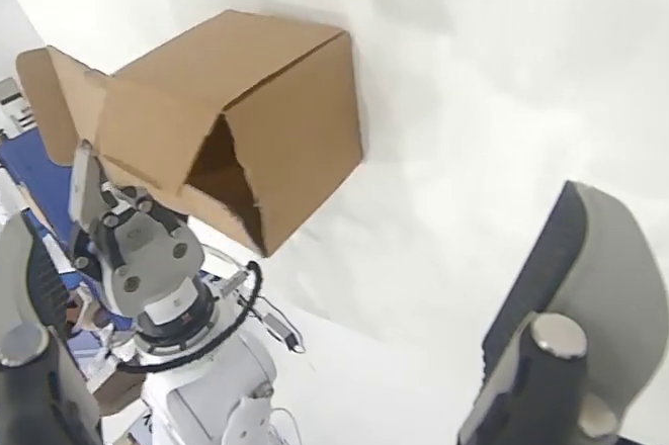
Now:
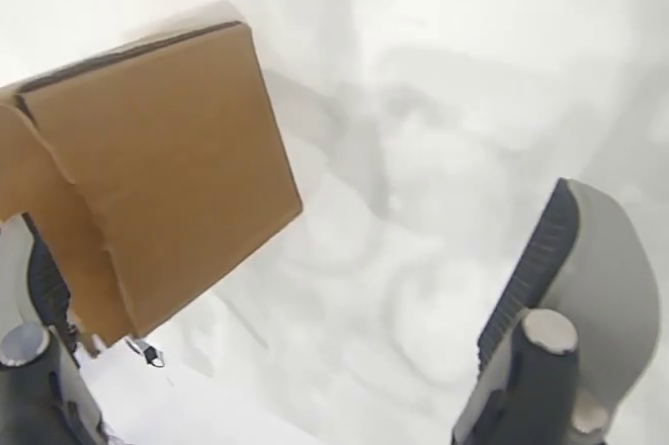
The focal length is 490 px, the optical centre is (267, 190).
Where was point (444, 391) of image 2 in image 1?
hidden
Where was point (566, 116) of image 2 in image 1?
[582, 53]
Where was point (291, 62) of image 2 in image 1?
[376, 45]
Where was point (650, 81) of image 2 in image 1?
[634, 18]
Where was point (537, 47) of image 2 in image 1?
[551, 5]
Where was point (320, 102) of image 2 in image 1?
[402, 72]
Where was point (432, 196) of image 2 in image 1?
[498, 132]
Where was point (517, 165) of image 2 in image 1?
[556, 96]
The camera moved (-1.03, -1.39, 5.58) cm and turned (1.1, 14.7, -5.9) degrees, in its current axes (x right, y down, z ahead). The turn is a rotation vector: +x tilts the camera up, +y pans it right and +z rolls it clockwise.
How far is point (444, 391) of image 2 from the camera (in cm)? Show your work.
In image 1: hidden, so can't triangulate
Depth by eye ≈ 18.5 cm
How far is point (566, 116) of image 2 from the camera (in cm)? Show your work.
In image 1: (582, 53)
Lens distortion: small
With the camera's turn undone = (582, 53) rotated by (-1.1, -14.7, 5.9) degrees = (436, 102)
Disparity in x = 436 - 566 = -130 px
Pixels from centre = 436 - 267 = 169 px
Depth = (focal length * move right - pixels from centre * move ahead) / disparity = (490 * (-1.03) - 169 * 5.58) / (-130) = (-504.7 - 943.02) / (-130) = -1447.72 / (-130) = 11.1 cm
